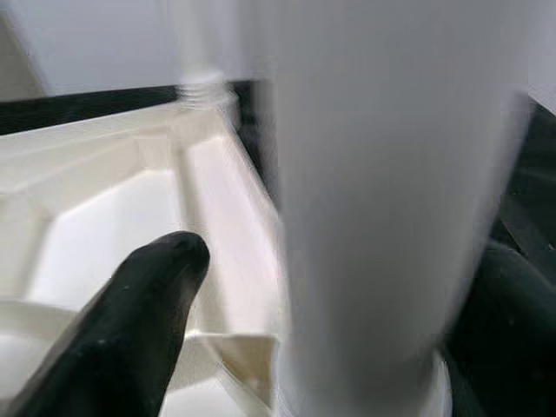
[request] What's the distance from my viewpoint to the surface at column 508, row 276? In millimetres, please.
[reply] 66 mm
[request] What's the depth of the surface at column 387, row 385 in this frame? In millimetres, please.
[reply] 66 mm
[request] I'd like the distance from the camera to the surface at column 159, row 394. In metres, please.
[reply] 0.066 m
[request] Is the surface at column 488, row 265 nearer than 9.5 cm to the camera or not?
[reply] yes
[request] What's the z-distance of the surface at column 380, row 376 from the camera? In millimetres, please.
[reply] 64 mm
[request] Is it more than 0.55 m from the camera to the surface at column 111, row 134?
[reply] no
